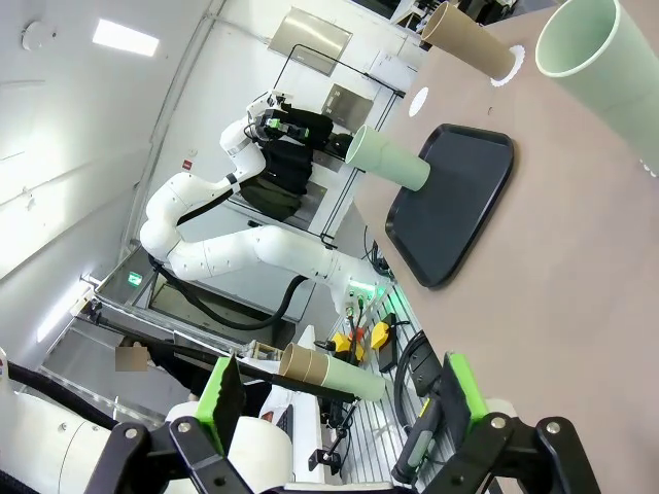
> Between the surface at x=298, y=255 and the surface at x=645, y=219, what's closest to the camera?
the surface at x=645, y=219
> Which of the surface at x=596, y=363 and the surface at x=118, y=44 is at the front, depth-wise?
the surface at x=596, y=363
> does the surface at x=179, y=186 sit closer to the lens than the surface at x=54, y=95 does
yes
